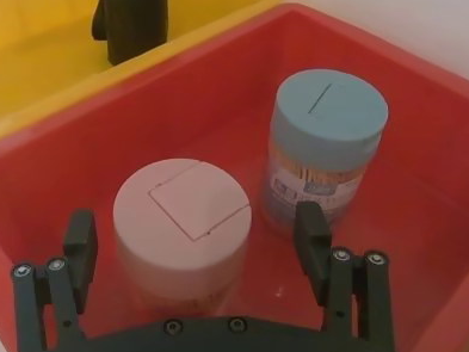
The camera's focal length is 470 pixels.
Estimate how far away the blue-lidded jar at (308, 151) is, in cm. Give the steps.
Actual size ≈ 4.3 cm
Opposite edges: (270, 144), (367, 163)
Size in pixels = √((367 − 270)² + (163 − 144)²) = 99 px
Distance from the camera = focal length × actual size ÷ size in pixels = 470 × 4.3 ÷ 99 = 20.4 cm
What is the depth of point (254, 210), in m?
0.261
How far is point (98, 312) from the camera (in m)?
0.222
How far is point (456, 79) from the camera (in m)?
0.244
